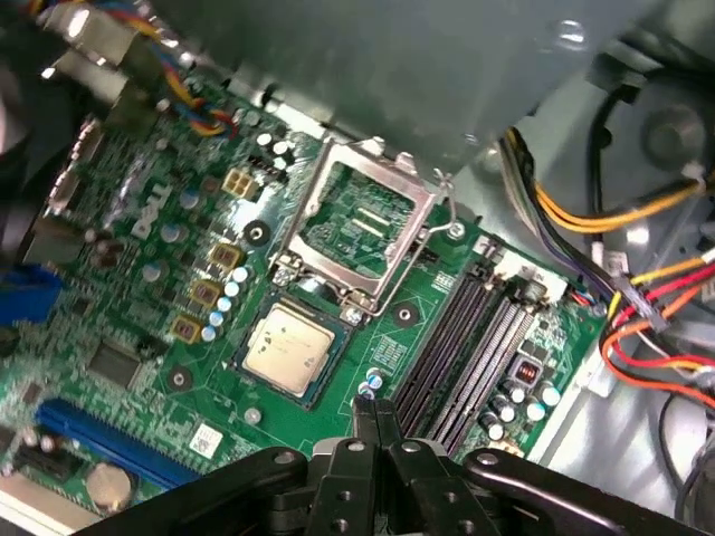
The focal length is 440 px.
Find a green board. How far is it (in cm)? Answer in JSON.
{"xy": [162, 413], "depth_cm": 20.2}
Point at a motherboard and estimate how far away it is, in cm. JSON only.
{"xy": [269, 274], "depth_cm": 19.8}
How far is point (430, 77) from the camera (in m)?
0.105
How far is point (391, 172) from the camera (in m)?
0.167
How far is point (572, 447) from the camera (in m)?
0.215
